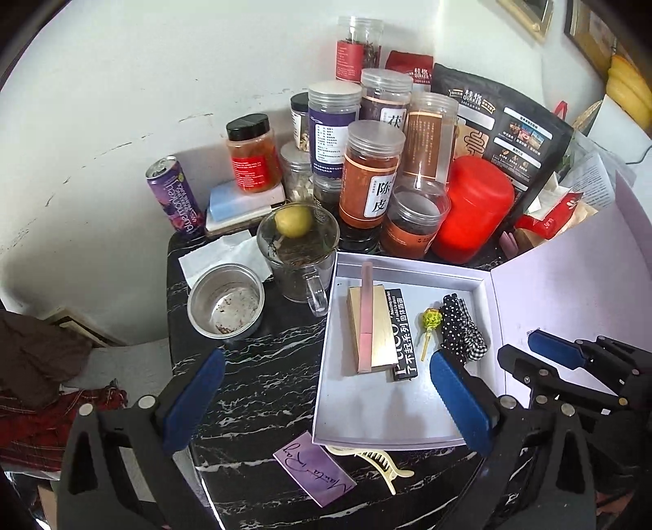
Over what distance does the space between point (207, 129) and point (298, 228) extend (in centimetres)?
20.6

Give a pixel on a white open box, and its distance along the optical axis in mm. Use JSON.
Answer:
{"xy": [404, 432], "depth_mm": 247}

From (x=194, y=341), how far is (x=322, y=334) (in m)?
0.179

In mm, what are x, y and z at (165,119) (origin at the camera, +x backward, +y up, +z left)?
(-246, 219, 223)

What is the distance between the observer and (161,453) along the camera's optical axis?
4.5 centimetres

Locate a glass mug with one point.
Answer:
[300, 253]

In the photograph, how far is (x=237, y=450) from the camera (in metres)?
0.234

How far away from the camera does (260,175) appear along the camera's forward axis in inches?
12.70

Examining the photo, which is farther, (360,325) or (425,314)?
(425,314)

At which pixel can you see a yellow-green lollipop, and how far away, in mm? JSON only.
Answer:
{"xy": [432, 320], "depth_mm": 299}

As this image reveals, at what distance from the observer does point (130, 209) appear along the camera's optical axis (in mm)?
332

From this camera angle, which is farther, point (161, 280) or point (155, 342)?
point (155, 342)

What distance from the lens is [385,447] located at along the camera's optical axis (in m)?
0.212

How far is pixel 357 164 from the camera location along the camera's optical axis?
8.96 inches

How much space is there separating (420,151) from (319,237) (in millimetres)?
175

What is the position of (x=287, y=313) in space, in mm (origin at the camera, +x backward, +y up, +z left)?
(-330, -50, 50)

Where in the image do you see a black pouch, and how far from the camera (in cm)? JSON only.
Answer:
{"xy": [501, 135], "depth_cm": 26.2}

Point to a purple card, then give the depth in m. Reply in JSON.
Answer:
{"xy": [314, 469], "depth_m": 0.215}

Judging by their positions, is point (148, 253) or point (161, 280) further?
point (161, 280)

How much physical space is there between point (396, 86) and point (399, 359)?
0.308 metres

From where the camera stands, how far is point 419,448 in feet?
0.647

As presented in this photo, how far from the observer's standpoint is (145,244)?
40.7cm

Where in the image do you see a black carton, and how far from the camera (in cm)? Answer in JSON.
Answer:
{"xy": [401, 338], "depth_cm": 28.9}
